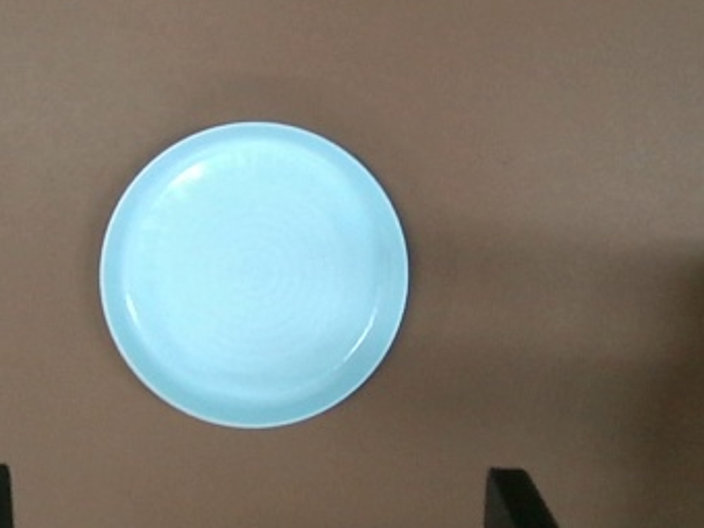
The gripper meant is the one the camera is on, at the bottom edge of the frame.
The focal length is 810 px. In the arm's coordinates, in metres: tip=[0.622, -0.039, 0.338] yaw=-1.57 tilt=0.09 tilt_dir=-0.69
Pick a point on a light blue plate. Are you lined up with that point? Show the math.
Light blue plate: at (253, 272)
Where the gripper would land: (251, 302)
Gap right in the image ≈ 0.002 m
Gap up in the image ≈ 0.019 m
Image right, in the arm's axes = (cos(yaw), sin(yaw)) = (cos(-1.57), sin(-1.57)) = (0.001, -1.000)
Image up, in the arm's axes = (-sin(yaw), cos(yaw)) = (1.000, 0.001)
Move = gap right × image right + gap up × image up = 0.002 × (0.001, -1.000) + 0.019 × (1.000, 0.001) = (0.019, -0.002) m
Target = tip + move = (0.622, -0.039) + (0.019, -0.002) = (0.641, -0.041) m
Length of the move = √(0.019² + (-0.002)²) = 0.019 m
Lined up (within 0.02 m)? 0.019 < 0.02, so yes
